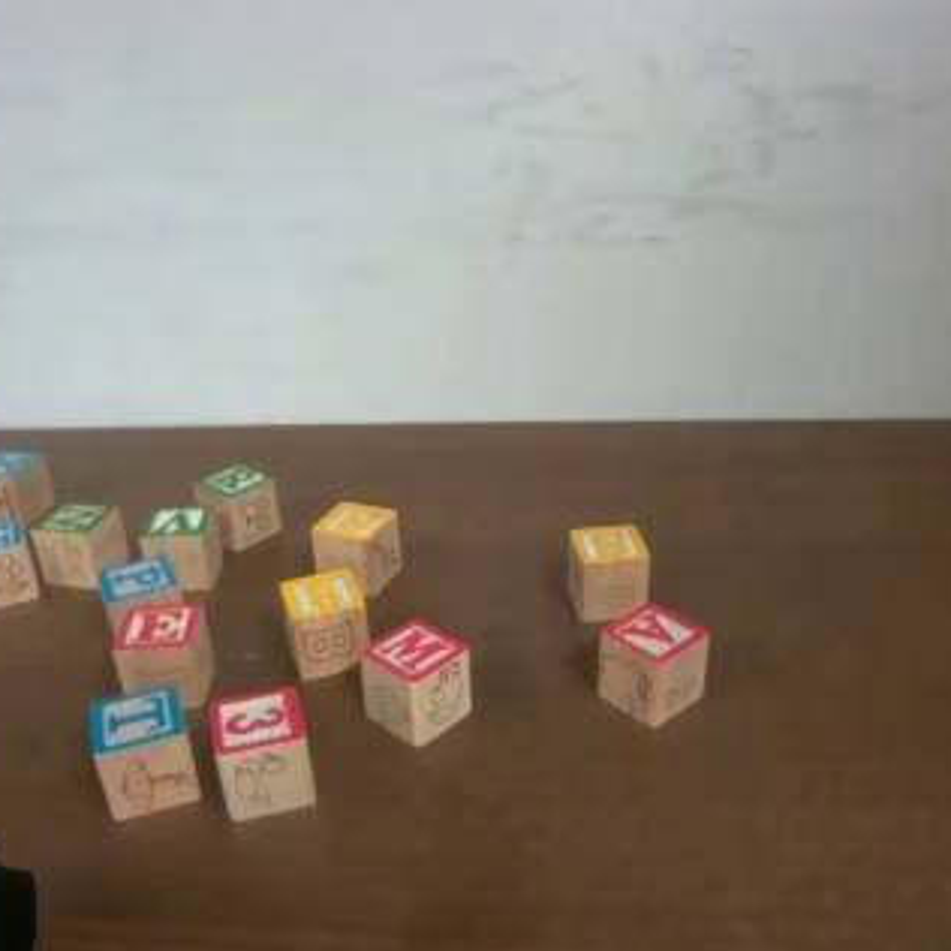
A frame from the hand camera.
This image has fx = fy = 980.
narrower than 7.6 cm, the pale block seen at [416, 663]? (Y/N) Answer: Y
